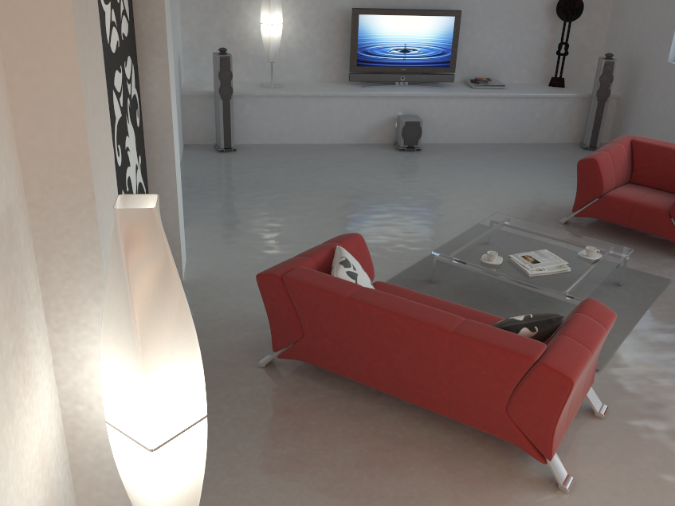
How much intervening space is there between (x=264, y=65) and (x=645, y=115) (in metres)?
4.69

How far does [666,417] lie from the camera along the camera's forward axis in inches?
159

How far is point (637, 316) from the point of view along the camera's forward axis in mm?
5105

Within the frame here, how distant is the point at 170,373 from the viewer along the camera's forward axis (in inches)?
80.7

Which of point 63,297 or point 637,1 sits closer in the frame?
point 63,297

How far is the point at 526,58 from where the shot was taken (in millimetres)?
9400

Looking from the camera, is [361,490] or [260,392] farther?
[260,392]

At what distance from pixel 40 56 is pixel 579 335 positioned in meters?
2.69

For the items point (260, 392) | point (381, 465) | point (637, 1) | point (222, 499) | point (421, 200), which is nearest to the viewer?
point (222, 499)

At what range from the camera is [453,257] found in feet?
17.1

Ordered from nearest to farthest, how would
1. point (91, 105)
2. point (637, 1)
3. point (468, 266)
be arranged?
point (91, 105)
point (468, 266)
point (637, 1)

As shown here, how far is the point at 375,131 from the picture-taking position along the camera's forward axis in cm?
891

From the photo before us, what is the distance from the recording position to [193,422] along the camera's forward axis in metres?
2.18

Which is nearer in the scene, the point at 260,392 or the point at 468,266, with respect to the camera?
the point at 260,392

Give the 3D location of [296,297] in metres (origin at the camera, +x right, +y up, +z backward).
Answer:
(-0.22, -0.24, -3.86)

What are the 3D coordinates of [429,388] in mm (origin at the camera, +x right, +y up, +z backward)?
(476, -704, -3659)

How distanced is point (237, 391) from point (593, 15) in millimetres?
7562

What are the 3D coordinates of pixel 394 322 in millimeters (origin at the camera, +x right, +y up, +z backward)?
(284, -349, -3546)

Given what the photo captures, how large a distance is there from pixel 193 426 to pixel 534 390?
174 centimetres

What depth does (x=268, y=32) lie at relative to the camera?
27.7 feet

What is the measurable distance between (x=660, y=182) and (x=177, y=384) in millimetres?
5762

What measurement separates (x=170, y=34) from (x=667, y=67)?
5903mm

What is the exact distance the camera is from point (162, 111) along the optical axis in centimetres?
480
